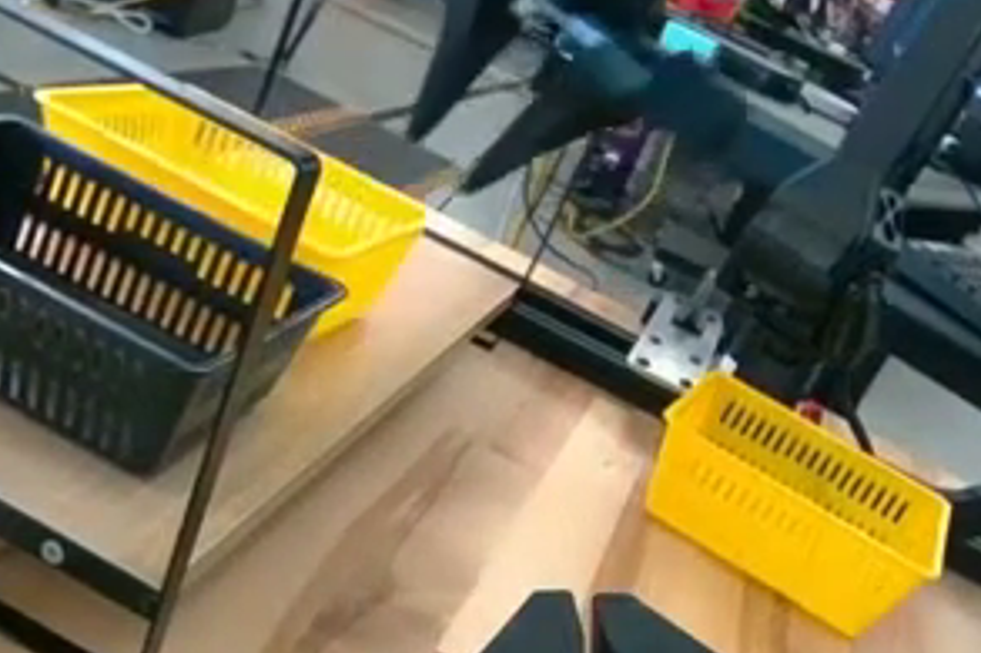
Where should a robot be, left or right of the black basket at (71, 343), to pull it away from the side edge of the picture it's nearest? right
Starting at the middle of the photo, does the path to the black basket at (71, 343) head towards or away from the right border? away from
